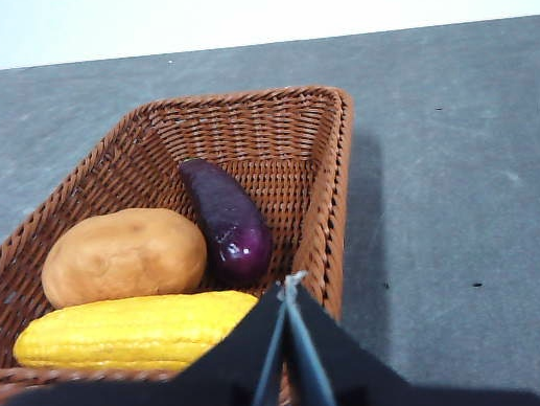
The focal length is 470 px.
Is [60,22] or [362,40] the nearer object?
[362,40]

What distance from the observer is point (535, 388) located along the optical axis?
219 millimetres

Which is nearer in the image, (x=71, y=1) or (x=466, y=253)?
(x=466, y=253)

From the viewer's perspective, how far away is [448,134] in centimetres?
41.8

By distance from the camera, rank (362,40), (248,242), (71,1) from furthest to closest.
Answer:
1. (71,1)
2. (362,40)
3. (248,242)

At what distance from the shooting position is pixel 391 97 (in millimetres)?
499

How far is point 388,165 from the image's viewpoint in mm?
395

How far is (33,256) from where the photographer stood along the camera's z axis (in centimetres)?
28.5

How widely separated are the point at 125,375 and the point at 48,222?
0.14m

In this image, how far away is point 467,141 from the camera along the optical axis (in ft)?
1.32

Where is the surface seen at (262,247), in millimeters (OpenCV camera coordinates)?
(-4, 26, 270)

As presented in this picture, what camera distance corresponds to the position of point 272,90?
0.40m

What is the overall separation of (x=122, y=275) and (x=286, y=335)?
0.16 m

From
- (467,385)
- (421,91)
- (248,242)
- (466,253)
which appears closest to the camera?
(467,385)

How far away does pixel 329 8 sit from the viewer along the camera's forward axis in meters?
0.67

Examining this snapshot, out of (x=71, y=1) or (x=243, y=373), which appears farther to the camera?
(x=71, y=1)

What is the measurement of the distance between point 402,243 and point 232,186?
121 mm

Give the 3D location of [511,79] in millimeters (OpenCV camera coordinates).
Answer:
(253, -130, 486)

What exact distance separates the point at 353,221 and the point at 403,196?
4.8 centimetres

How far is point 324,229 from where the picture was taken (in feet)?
0.79

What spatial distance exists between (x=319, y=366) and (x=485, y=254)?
0.804 ft

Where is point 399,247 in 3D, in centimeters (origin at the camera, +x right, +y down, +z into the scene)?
(8.7, 3.0, 31.3)

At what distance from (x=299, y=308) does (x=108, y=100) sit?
59.0cm
